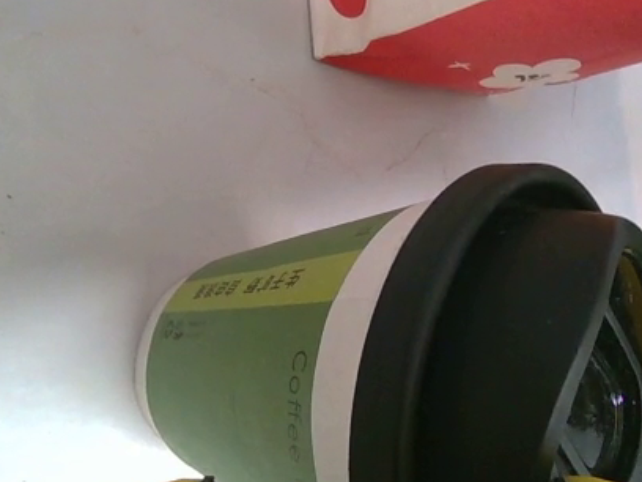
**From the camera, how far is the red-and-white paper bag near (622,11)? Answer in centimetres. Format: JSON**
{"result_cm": 17}

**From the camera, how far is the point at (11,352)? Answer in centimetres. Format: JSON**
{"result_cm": 16}

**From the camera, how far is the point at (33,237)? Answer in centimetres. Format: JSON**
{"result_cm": 16}

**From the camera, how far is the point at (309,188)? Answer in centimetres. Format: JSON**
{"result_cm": 22}

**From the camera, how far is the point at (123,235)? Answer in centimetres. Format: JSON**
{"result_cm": 18}

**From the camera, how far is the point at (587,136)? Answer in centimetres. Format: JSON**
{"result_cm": 36}

